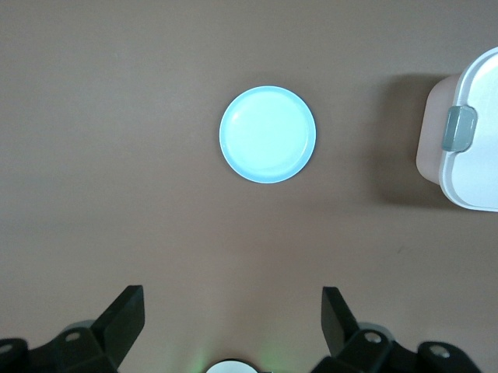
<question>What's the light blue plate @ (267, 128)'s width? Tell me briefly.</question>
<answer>Roughly 18.5 cm.</answer>
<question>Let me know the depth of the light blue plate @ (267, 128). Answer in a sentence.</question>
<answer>I'd say 58.7 cm.</answer>
